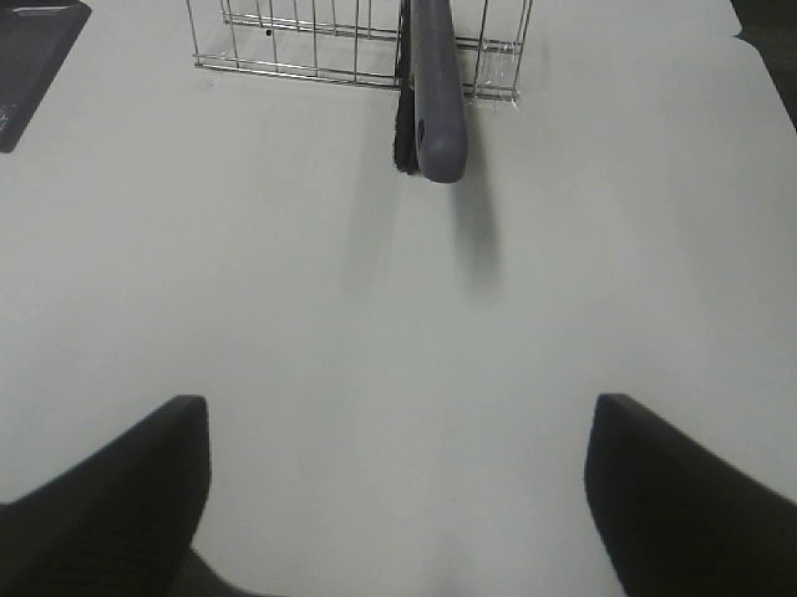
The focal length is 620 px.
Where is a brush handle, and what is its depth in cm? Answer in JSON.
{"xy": [441, 136], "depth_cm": 31.5}
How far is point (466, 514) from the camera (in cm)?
33.3
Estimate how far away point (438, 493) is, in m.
0.34
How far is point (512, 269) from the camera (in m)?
0.44
